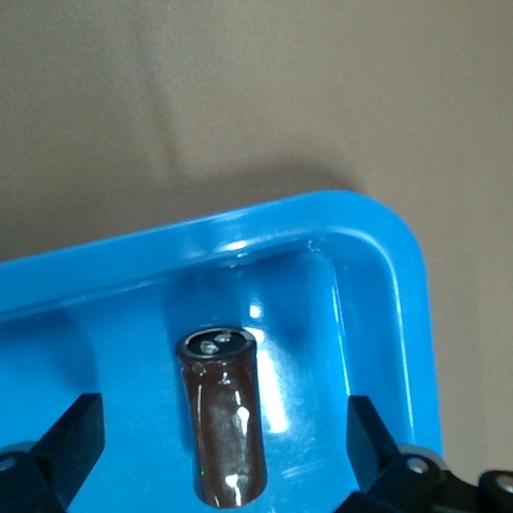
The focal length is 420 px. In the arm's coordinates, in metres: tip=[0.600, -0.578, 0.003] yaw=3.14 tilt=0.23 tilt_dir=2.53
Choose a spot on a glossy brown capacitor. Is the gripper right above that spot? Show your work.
Glossy brown capacitor: at (224, 428)
Where the gripper would land: (225, 417)
Offset right in the picture ~ -0.003 m
Offset up in the picture ~ 0.009 m (measured in the arm's xy plane; from this camera angle, the point appears below the landing spot)
Picture right, in the arm's axes = (cos(yaw), sin(yaw)) = (cos(3.14), sin(3.14)) = (-1.000, 0.002)
Picture up, in the arm's axes = (-sin(yaw), cos(yaw)) = (-0.002, -1.000)
Move = offset right * picture right + offset up * picture up = -0.003 * (-1.000, 0.002) + 0.009 * (-0.002, -1.000) = (0.003, -0.009) m
Target = tip + move = (0.600, -0.578) + (0.003, -0.009) = (0.603, -0.587) m
Length of the move = sqrt(0.003**2 + (-0.009)**2) = 0.009 m
Lined up (within 0.02 m)? 0.009 < 0.02, so yes
